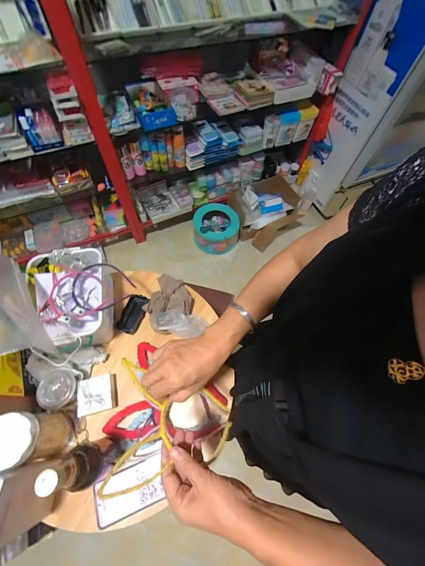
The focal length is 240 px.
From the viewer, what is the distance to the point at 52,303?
54.2 cm

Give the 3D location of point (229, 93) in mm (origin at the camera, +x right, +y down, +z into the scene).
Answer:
(84, -908, 1152)

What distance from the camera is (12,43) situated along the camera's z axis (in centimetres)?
72.9

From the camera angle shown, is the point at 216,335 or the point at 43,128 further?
the point at 43,128

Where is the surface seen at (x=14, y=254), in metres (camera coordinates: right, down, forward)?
(-1.067, -0.153, 1.296)

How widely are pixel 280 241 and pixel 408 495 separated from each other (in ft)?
5.163

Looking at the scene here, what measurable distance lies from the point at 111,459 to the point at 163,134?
1.193 m

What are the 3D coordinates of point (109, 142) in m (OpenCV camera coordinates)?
(-0.429, -0.585, 1.001)

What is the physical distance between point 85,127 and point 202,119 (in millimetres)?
563

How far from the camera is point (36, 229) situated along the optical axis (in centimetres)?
137.2

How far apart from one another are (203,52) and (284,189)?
0.938 meters

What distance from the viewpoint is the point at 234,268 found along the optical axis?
60.29 inches

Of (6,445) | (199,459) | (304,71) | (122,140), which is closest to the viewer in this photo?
(199,459)

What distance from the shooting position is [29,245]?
1.309 metres

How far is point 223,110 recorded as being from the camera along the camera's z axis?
114.0cm

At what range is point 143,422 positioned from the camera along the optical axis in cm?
55.3

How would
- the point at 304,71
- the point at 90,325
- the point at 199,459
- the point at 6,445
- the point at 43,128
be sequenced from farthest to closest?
the point at 304,71 → the point at 43,128 → the point at 90,325 → the point at 6,445 → the point at 199,459

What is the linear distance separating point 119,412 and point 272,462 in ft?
1.113

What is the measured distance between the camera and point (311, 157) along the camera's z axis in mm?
1594

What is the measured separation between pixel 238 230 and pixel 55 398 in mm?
1250

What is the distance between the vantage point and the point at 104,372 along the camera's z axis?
60.5cm

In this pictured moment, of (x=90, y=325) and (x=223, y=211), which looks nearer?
(x=90, y=325)

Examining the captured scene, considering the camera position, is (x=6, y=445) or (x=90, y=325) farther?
(x=90, y=325)
